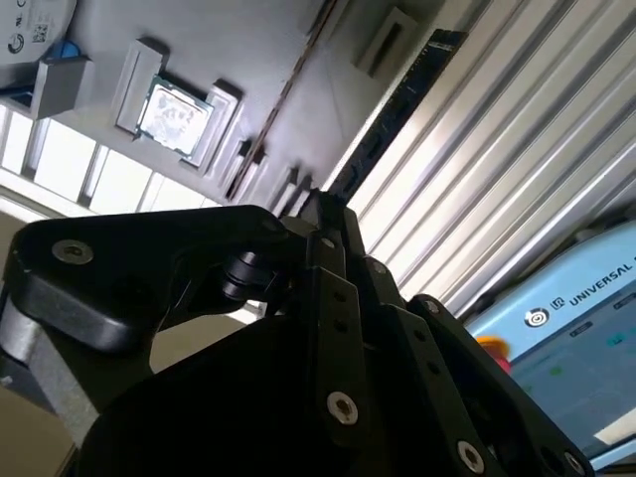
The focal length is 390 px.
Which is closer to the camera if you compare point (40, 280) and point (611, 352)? Point (40, 280).
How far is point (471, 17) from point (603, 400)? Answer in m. Around 0.330 m.
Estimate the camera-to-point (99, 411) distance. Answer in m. Around 0.058 m.
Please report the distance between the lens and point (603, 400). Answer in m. Around 0.335 m.
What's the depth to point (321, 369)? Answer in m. Around 0.068 m.
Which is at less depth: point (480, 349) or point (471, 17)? Point (480, 349).
